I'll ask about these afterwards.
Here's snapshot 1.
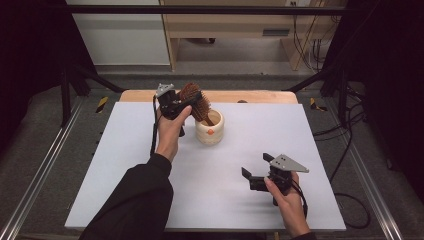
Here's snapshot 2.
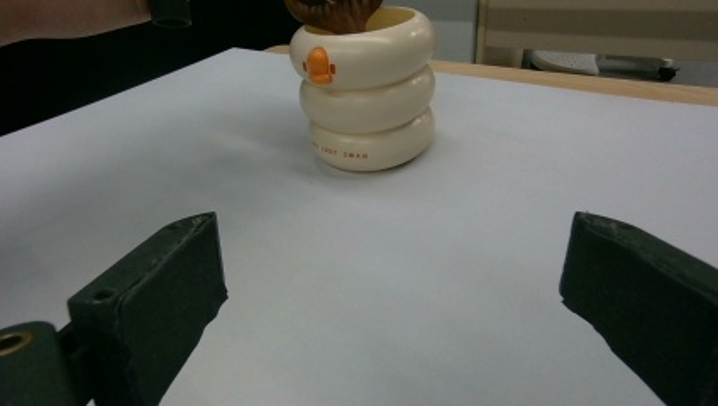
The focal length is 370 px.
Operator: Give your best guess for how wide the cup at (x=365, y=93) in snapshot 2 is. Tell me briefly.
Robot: About 98 millimeters, judging by the image.
